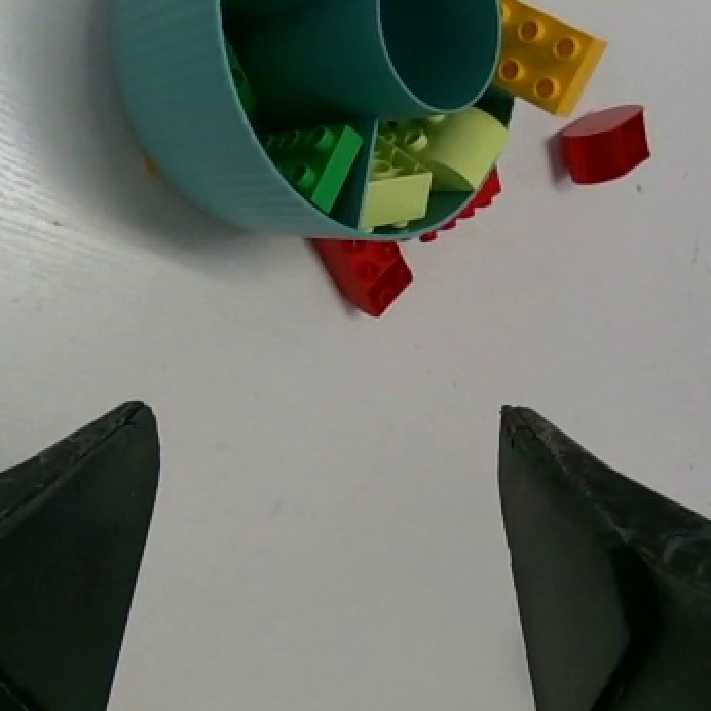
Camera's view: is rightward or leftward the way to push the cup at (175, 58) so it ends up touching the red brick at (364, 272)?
Rightward

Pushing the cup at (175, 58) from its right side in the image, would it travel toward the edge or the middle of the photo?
The edge

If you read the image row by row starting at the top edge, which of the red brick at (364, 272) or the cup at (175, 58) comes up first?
The cup

